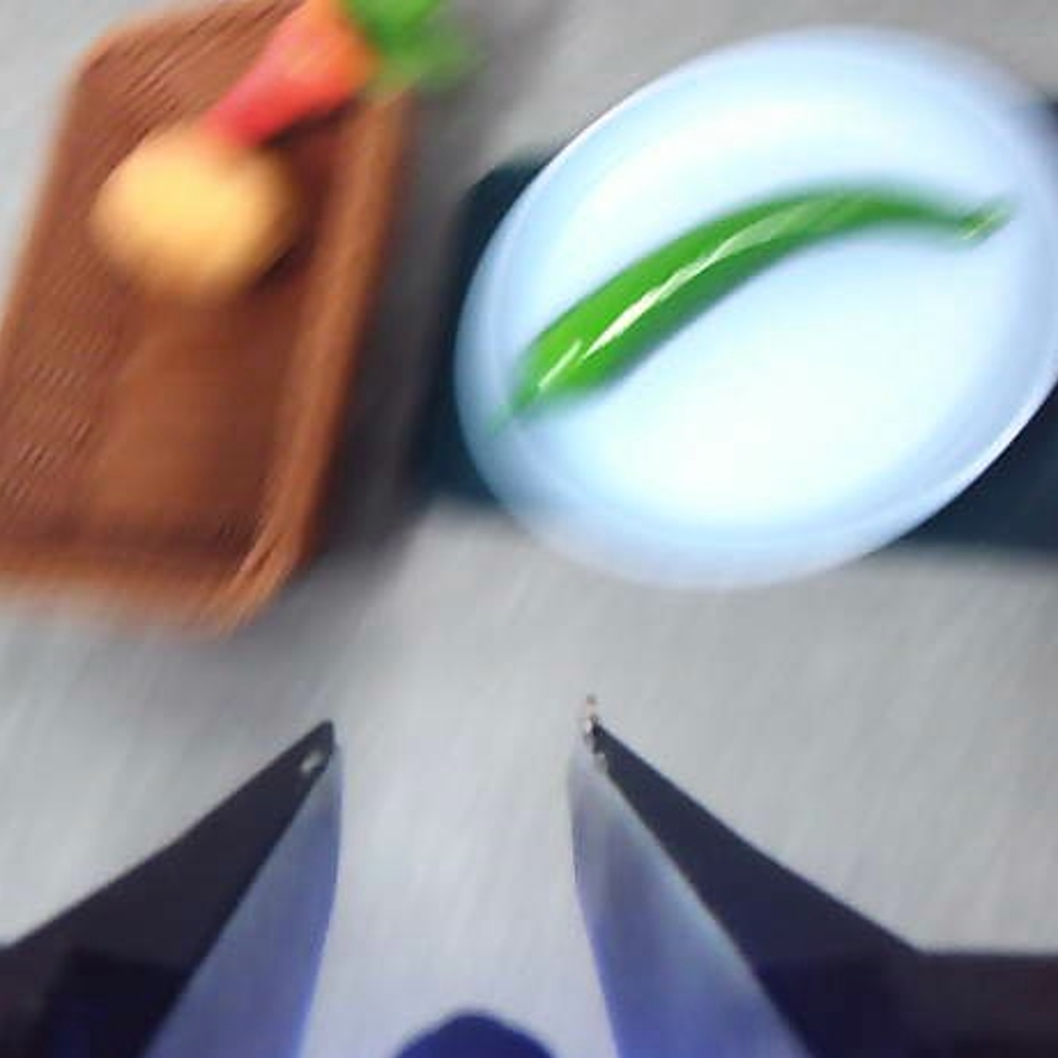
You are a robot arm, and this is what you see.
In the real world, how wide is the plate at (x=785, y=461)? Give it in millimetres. Best guess: 222mm.
